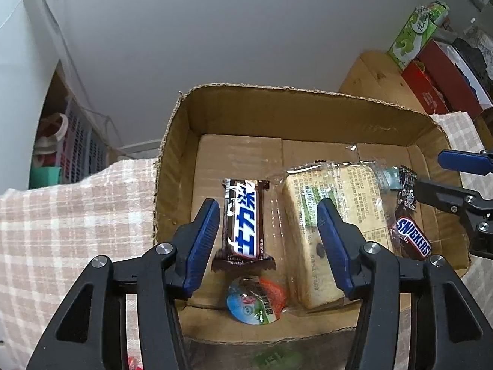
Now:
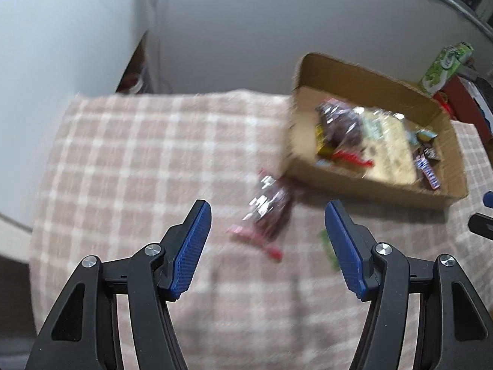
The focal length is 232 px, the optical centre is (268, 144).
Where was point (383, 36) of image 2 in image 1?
[339, 5]
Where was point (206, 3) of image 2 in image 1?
[111, 13]
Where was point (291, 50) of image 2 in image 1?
[226, 43]
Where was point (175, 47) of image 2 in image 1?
[94, 70]
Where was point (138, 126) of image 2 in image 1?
[28, 238]
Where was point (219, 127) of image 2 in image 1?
[98, 235]
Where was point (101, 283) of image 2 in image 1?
on the gripper
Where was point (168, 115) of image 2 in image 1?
[48, 221]
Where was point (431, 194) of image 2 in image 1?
hidden
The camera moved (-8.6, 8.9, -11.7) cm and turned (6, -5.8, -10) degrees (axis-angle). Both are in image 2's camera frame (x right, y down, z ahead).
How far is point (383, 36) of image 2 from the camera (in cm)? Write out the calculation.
Match in image 1: (339, 5)
Lens distortion: too large to triangulate
Estimated depth ≈ 67.1 cm
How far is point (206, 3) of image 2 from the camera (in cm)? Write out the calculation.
Match in image 1: (111, 13)
Lens distortion: too large to triangulate
Estimated depth ≈ 54.5 cm
